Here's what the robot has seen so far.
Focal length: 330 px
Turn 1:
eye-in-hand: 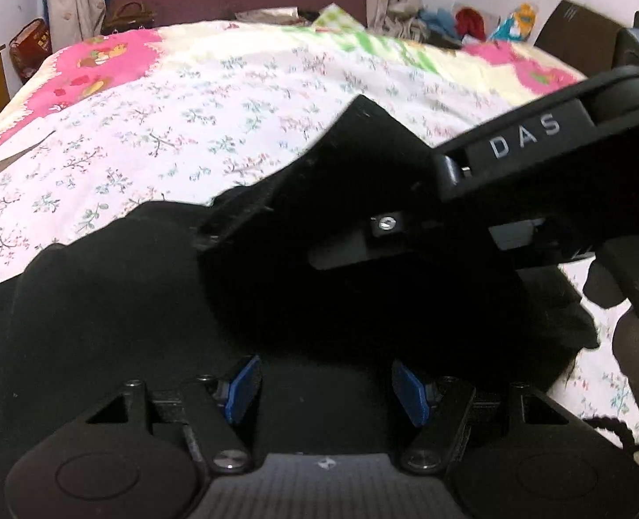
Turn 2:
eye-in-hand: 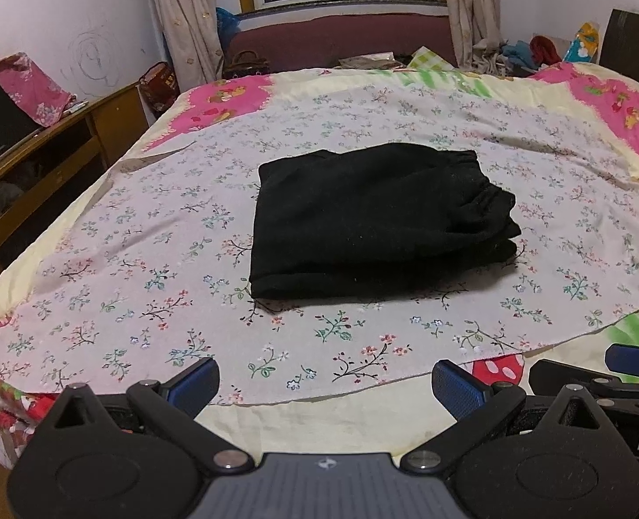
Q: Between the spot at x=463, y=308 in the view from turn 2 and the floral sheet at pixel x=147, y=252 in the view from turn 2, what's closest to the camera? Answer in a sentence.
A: The nearer one is the spot at x=463, y=308 in the view from turn 2.
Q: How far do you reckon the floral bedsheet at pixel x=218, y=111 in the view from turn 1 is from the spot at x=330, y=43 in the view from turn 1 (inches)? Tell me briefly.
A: Roughly 13.8 inches in a straight line.
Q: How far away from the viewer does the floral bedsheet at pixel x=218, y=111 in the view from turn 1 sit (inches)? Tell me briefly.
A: Somewhere near 14.8 inches.
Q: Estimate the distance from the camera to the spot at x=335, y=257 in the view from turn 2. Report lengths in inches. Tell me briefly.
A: Close to 10.9 inches.
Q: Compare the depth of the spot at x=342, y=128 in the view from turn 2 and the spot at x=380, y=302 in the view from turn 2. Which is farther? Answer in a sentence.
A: I'd go with the spot at x=342, y=128 in the view from turn 2.
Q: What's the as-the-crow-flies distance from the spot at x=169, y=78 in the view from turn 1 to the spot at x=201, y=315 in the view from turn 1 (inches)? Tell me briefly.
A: 18.9 inches or so.
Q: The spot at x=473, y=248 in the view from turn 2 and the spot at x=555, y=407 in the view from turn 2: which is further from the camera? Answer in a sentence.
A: The spot at x=473, y=248 in the view from turn 2 is the more distant one.
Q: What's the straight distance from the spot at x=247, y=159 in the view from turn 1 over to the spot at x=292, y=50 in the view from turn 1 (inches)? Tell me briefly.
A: About 14.1 inches apart.
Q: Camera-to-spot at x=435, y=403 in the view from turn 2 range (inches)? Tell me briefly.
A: 7.5 inches from the camera.
